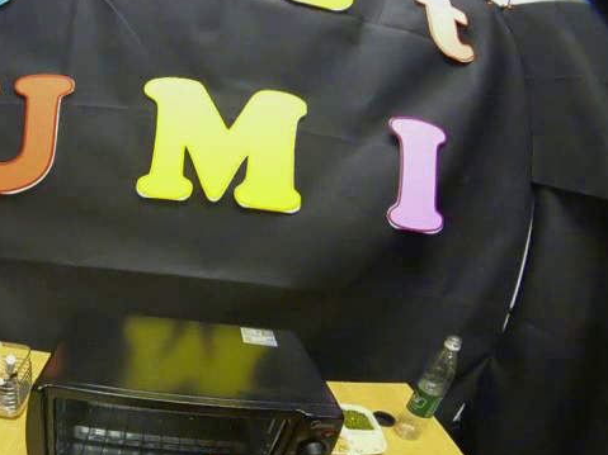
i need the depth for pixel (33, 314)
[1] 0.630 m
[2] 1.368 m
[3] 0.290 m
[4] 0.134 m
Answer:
[1] 0.630 m
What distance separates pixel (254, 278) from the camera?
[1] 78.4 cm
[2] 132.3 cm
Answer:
[1] 78.4 cm
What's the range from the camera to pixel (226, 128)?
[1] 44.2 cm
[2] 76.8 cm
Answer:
[2] 76.8 cm
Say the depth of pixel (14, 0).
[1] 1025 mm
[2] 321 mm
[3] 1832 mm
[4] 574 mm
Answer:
[4] 574 mm
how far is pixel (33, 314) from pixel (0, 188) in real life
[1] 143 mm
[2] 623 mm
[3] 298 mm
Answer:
[3] 298 mm
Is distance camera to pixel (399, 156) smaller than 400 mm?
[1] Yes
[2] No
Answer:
[2] No
